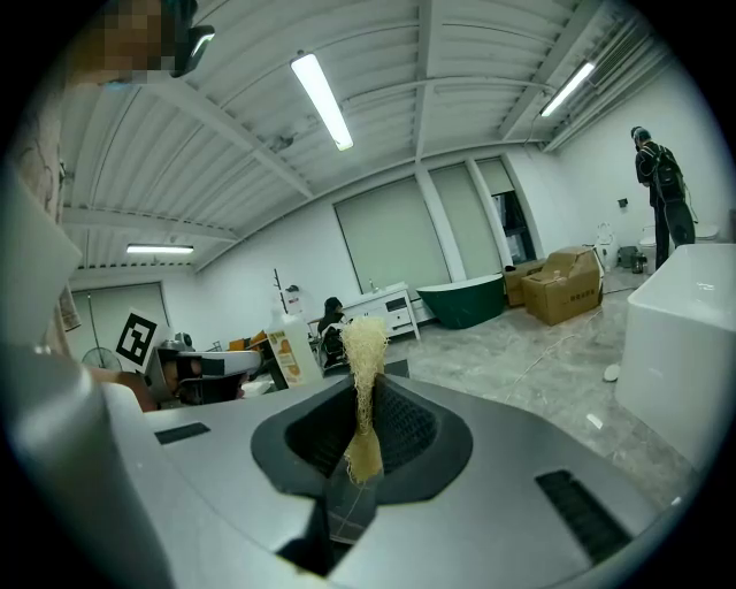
<question>Would you say the spot at pixel <291, 265> is behind the spot at pixel <357, 167>, depth-wise, from the camera's view? Write 1 for yes and 0 for no.</question>
<answer>1</answer>
<question>Would you say the spot at pixel <273, 242> is behind the spot at pixel <512, 341>, depth-wise, from the camera's view? Write 1 for yes and 0 for no.</question>
<answer>1</answer>
<question>Would you say the spot at pixel <414, 374> is behind the spot at pixel <301, 175>, depth-wise, from the camera's view? Write 1 for yes and 0 for no.</question>
<answer>0</answer>
<question>Depth of the spot at pixel <450, 335> from the viewer? Reply in plain English.</question>
<answer>6.9 ft or so.</answer>
<question>What's the spatial distance between the spot at pixel <450, 335> and the spot at pixel <291, 265>? Reply in plain English.</question>
<answer>That's roughly 9.6 ft.</answer>
<question>Distance between the spot at pixel <301, 175> and the spot at pixel <357, 167> please
Reply in plain English.</question>
<answer>I get 3.0 ft.</answer>
